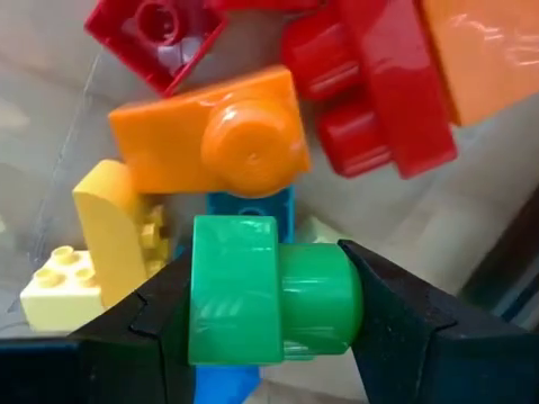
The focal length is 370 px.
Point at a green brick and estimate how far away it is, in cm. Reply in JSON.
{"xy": [236, 286], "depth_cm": 7.9}
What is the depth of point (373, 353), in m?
0.081
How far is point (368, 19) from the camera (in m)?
0.101
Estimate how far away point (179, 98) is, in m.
0.113
